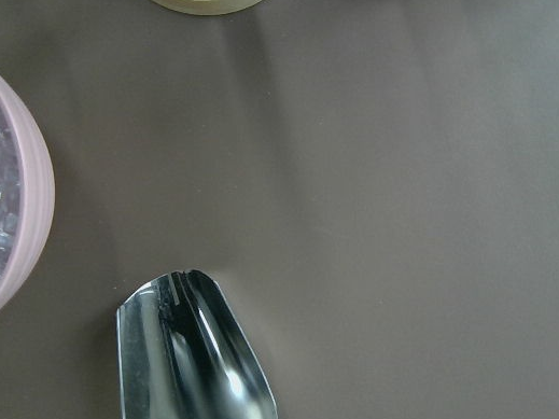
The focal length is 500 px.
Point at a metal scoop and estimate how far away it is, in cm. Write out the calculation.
Pixel: (193, 385)
Endpoints: (119, 376), (260, 368)
Apparent size = √((260 - 119)² + (376 - 368)²) = 141 px
Physical size ≈ 9.2 cm
Depth = focal length · physical size / apparent size = 500 · 9.2 / 141 = 32.6 cm
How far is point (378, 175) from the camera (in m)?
0.347
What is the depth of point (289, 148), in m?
0.347
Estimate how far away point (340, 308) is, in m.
0.349
